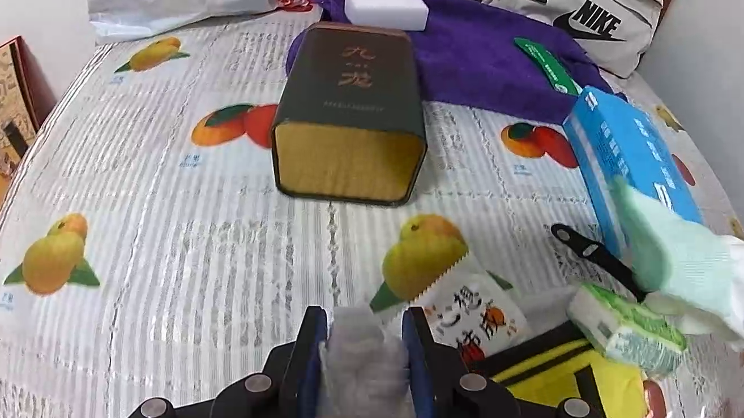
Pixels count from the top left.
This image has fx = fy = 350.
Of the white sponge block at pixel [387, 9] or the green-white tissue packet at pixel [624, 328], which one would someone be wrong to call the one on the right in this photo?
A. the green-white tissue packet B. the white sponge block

B.

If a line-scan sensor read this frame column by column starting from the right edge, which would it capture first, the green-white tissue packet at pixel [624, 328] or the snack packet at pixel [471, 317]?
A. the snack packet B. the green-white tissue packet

B.

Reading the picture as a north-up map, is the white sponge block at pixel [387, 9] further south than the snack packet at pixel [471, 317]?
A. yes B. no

B.

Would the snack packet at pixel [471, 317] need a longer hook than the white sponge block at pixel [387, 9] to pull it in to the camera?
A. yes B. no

B.

